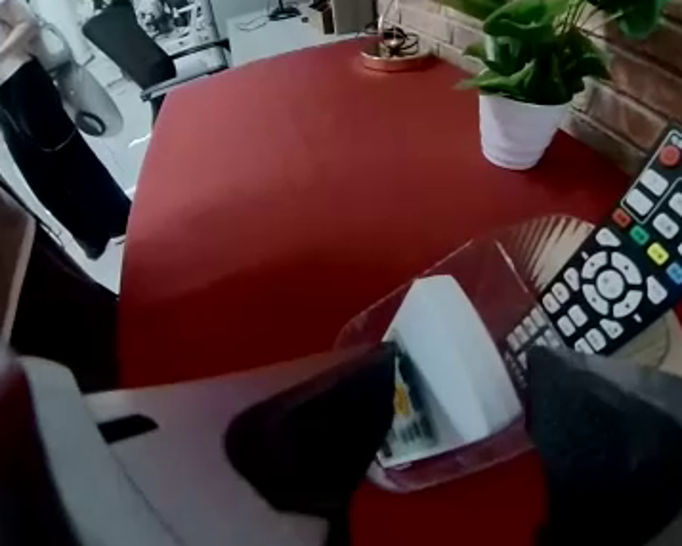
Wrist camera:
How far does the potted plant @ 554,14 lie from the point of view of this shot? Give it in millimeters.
It's 132 millimeters away.
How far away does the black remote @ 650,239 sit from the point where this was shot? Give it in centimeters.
Maybe 7 centimeters.
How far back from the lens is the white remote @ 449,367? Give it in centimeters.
The white remote @ 449,367 sits about 9 centimeters away.
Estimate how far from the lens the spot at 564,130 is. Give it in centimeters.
Somewhere near 30 centimeters.
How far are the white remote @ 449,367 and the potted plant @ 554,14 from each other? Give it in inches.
Estimated: 11 inches.
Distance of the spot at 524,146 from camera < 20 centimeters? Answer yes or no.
No
